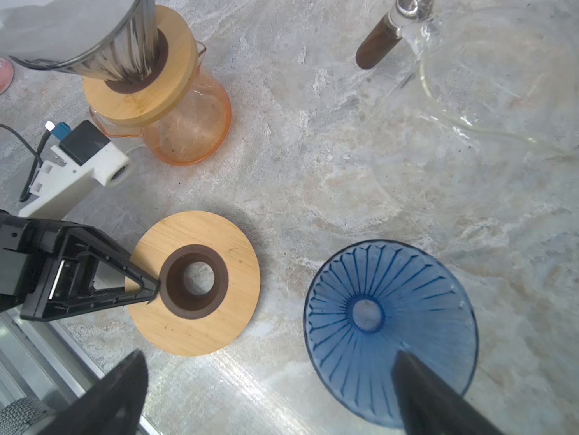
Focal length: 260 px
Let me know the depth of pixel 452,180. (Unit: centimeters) 24.8 centimeters, roughly.
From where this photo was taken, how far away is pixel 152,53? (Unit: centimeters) About 18.5 centimeters.
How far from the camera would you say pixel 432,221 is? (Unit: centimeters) I'd say 24.3 centimeters.
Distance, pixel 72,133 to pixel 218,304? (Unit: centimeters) Approximately 18.0 centimeters.
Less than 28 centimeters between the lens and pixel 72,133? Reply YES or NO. YES.
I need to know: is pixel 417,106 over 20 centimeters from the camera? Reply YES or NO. YES.
